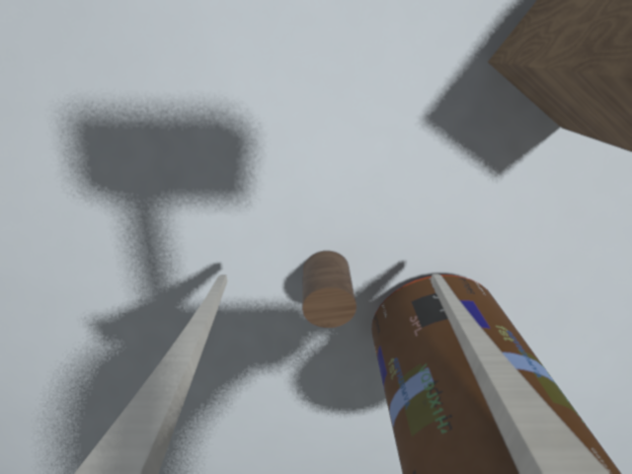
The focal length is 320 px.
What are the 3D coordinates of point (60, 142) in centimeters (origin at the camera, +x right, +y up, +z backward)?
(-9.8, 3.6, -12.5)

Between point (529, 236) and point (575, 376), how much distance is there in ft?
0.41

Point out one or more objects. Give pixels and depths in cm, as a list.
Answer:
- cylinder [328,289]: 13.0 cm
- can [447,387]: 11.2 cm

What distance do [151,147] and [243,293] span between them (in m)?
0.08

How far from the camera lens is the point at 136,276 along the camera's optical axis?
159 mm

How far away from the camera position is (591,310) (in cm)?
17.7

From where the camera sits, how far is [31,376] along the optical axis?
0.20 meters

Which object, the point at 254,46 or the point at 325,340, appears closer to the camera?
the point at 254,46

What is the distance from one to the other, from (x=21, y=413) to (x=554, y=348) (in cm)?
34.1

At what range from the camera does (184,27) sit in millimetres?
107

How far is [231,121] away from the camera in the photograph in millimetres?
122

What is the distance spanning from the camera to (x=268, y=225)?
14.6cm

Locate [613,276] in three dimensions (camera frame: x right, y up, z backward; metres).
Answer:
(0.151, -0.020, -0.165)

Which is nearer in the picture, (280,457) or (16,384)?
(16,384)

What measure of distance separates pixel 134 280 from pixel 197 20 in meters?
0.12

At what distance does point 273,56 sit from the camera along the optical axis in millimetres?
112

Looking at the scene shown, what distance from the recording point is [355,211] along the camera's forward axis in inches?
5.63

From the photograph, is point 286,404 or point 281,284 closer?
point 281,284
